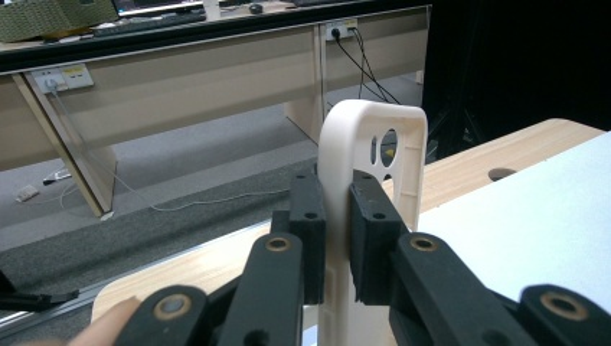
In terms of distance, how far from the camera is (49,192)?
1696mm

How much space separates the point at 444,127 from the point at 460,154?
103.8cm

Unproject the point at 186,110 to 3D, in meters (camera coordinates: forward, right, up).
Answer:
(1.454, -0.551, 0.295)

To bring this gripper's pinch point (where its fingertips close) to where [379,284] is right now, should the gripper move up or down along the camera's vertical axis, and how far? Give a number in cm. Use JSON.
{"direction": "down", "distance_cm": 2.2}

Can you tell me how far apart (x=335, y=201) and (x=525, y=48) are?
1.343 meters

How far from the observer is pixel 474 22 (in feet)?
3.850

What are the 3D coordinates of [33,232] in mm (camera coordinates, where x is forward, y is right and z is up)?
(1431, -1251, -273)

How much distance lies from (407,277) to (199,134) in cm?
222.3

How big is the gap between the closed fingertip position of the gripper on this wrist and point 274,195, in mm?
1421

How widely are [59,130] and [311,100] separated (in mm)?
1168

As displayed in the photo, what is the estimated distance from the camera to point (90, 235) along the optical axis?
1.384 m

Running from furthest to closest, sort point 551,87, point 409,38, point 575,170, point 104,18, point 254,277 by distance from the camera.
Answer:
point 409,38
point 104,18
point 551,87
point 575,170
point 254,277

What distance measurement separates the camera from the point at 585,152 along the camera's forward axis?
0.452 m

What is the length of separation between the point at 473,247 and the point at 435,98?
1201mm

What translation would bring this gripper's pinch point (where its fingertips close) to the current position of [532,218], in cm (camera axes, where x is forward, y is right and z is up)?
(24.4, 25.3, -4.4)

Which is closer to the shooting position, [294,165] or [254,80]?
[254,80]

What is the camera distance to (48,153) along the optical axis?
1281 millimetres

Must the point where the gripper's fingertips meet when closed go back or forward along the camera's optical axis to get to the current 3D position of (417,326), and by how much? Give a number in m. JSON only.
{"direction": "back", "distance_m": 0.046}

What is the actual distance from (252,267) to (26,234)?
1.883 meters

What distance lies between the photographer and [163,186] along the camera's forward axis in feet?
5.464

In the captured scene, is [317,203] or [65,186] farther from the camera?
[65,186]

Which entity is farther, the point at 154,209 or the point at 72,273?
the point at 154,209

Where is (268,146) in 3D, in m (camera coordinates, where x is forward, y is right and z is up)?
(1.920, -0.221, 0.167)

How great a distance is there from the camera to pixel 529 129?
0.563 m

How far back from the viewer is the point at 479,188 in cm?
43.7

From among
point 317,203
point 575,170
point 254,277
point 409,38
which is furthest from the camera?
point 409,38

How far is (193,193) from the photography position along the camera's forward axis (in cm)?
158.6
